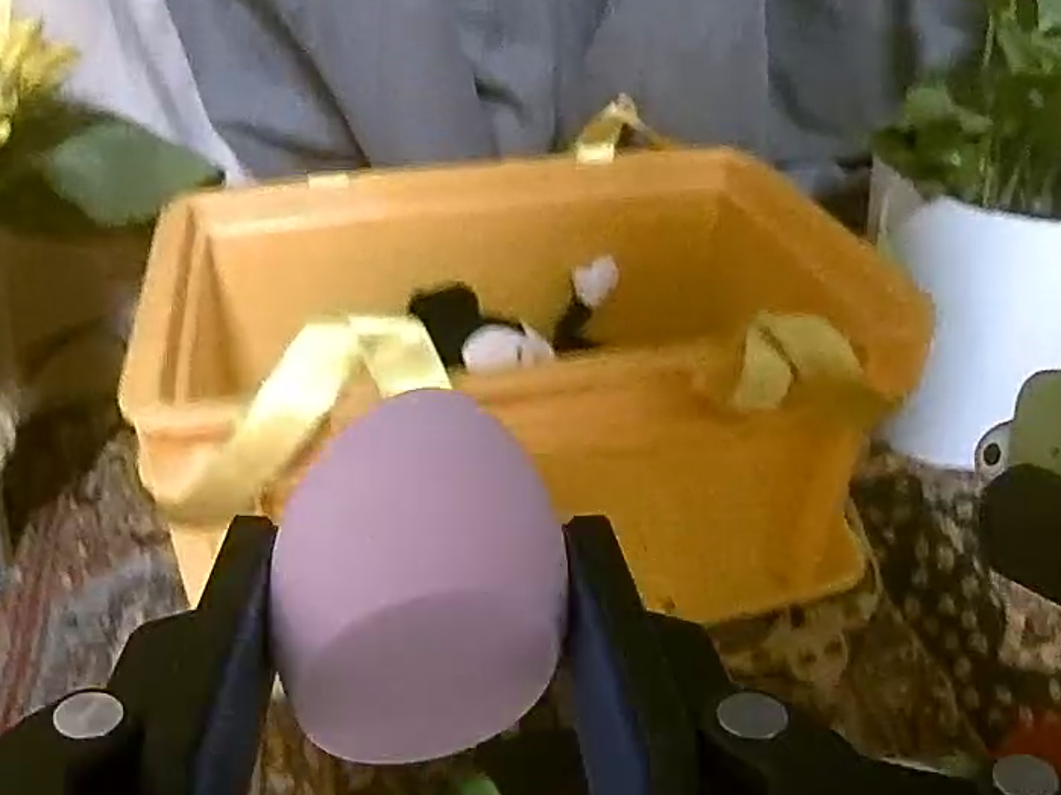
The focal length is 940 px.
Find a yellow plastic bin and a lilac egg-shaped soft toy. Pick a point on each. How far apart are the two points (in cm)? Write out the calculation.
Yellow plastic bin: at (727, 516), depth ~ 34.3 cm
Lilac egg-shaped soft toy: at (415, 577), depth ~ 9.9 cm
Difference across the image ~ 13.2 cm
Depth difference = 34.3 - 9.9 = 24.4 cm
Straight-line distance = sqrt(difference across the image**2 + depth difference**2) = sqrt(13.2**2 + 24.4**2) = 27.7 cm
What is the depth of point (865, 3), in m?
0.48
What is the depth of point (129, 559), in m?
0.42
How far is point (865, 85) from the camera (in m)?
0.53
